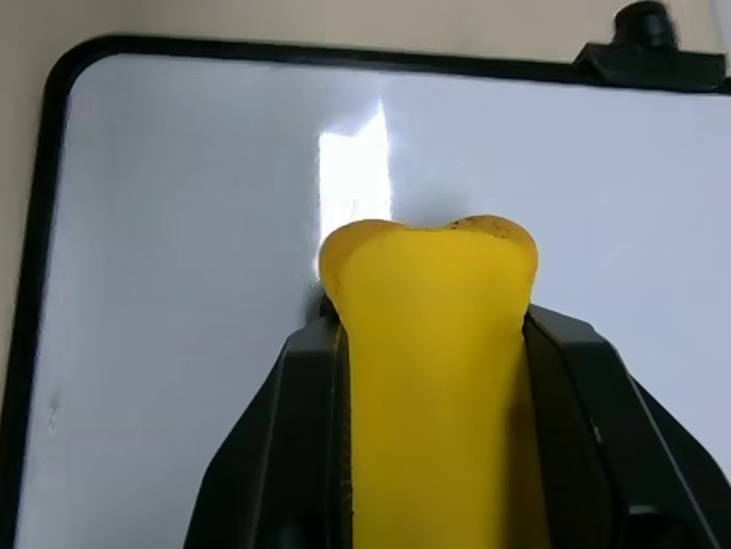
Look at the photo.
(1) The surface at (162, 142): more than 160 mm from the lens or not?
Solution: no
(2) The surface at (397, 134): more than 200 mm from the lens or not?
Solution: no
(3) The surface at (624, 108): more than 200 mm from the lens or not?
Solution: no
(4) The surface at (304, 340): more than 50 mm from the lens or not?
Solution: yes
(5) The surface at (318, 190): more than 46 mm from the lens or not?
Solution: yes
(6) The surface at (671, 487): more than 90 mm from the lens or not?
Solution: no
